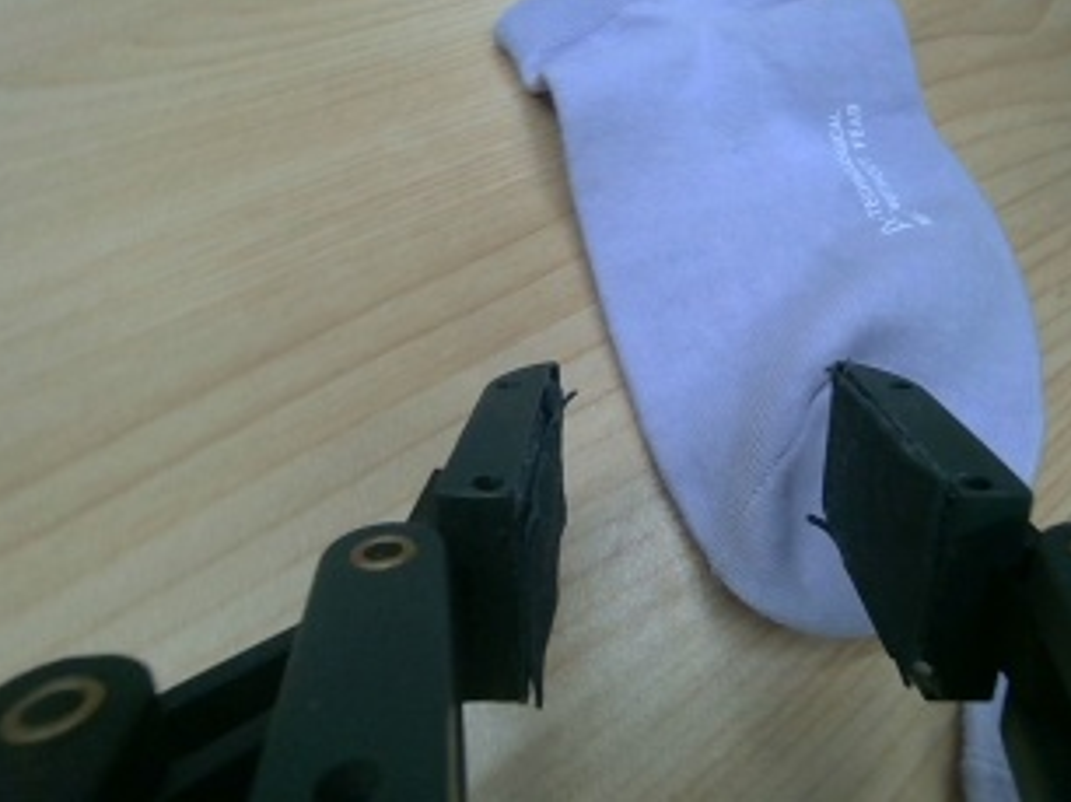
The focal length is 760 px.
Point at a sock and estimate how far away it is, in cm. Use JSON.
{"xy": [799, 250], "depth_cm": 13.1}
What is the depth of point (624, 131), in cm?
15.6
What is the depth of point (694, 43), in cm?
16.4
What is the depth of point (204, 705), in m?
0.06
